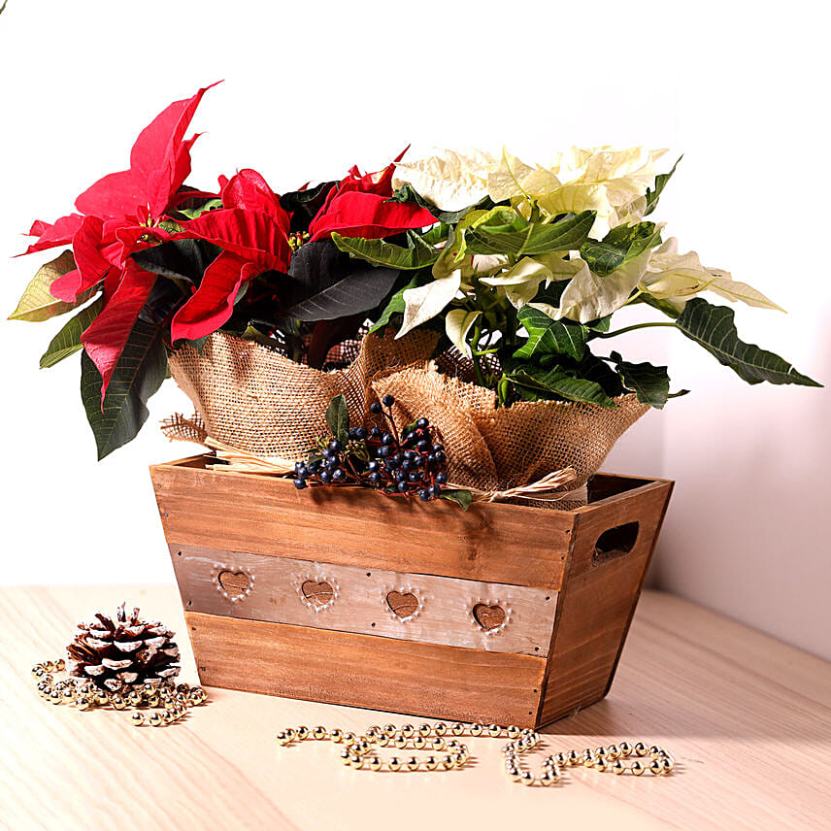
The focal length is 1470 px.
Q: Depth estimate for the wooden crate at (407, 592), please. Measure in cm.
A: about 96.9cm
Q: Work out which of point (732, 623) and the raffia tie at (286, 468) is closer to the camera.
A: the raffia tie at (286, 468)
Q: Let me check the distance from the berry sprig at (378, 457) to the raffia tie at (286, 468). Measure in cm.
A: about 7.0cm
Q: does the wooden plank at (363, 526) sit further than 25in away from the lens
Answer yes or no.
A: yes
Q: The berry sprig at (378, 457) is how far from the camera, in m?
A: about 0.951m
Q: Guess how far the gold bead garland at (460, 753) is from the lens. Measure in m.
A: about 0.927m
